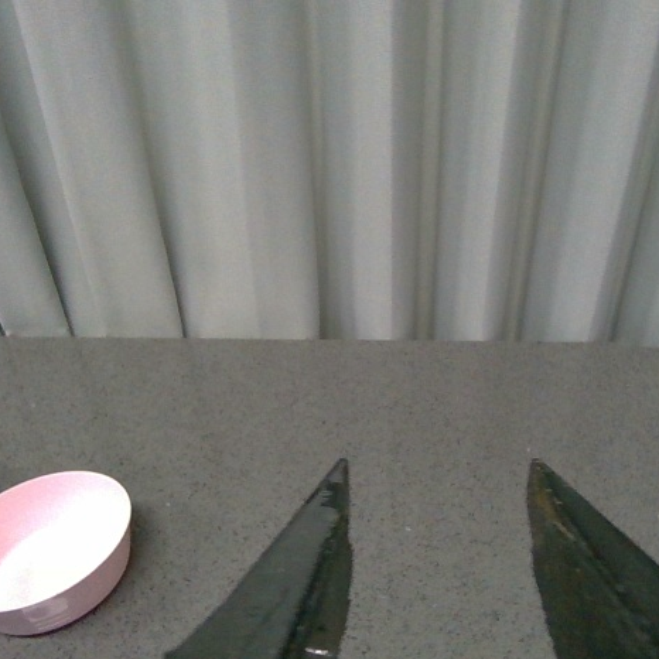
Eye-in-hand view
If I'm the end effector, what's the offset to the bowl at (33, 553) from my fingertips? Answer in a sentence. -> The arm brings its fingertips to the bowl at (33, 553) by translating the gripper 10.7 inches to the left, 11.0 inches down and 8.3 inches forward.
